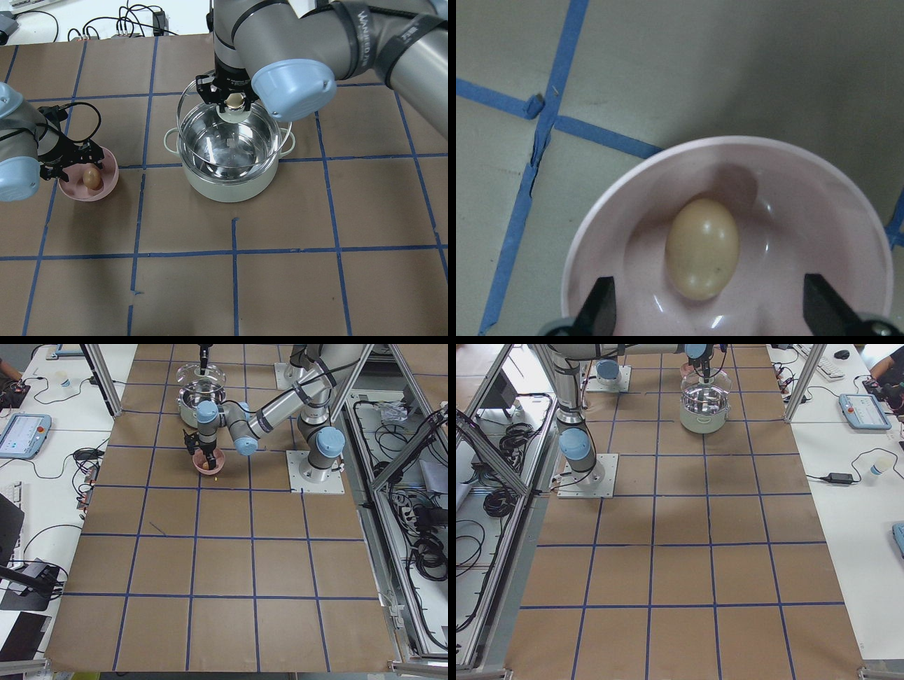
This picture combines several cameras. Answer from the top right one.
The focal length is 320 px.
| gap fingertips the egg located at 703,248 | 1.9 centimeters |
